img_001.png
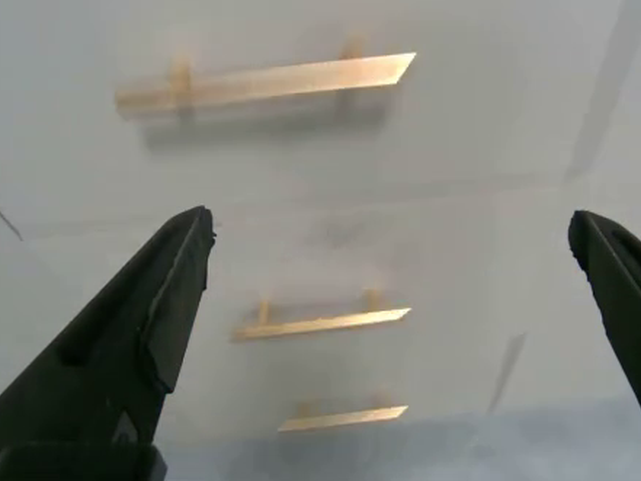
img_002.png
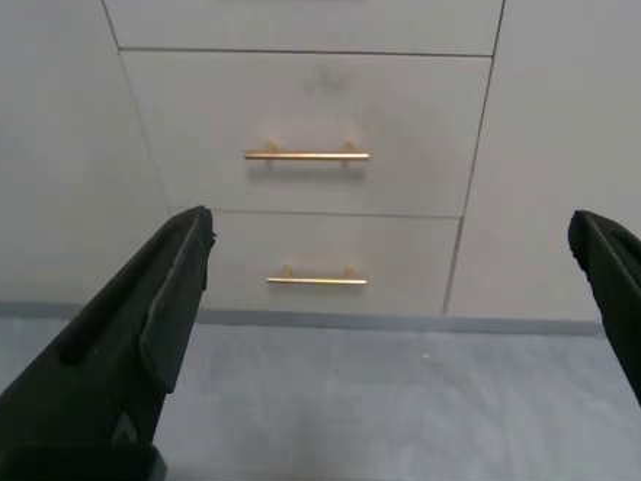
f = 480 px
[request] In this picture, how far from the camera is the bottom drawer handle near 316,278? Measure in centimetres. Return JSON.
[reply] {"value_cm": 75.7}
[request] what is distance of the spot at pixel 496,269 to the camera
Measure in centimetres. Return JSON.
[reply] {"value_cm": 70.9}
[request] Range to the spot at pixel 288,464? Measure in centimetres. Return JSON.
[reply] {"value_cm": 70.7}
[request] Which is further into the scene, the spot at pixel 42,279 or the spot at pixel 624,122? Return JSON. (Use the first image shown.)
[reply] {"value": "spot at pixel 42,279"}
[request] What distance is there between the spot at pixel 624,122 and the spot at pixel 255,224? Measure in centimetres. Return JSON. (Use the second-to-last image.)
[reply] {"value_cm": 23.5}
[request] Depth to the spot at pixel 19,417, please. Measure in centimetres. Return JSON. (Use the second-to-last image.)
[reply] {"value_cm": 7.2}
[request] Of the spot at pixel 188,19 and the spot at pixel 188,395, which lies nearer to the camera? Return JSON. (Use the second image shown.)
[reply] {"value": "spot at pixel 188,19"}
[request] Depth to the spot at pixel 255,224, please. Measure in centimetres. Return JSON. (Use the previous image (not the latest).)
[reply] {"value_cm": 31.6}
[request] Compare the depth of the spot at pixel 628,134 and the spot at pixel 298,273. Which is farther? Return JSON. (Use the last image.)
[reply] {"value": "spot at pixel 298,273"}
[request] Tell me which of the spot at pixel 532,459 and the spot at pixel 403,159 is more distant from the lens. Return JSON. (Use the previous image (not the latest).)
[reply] {"value": "spot at pixel 532,459"}
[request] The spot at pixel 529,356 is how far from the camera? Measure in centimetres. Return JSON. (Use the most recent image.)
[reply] {"value_cm": 76.7}
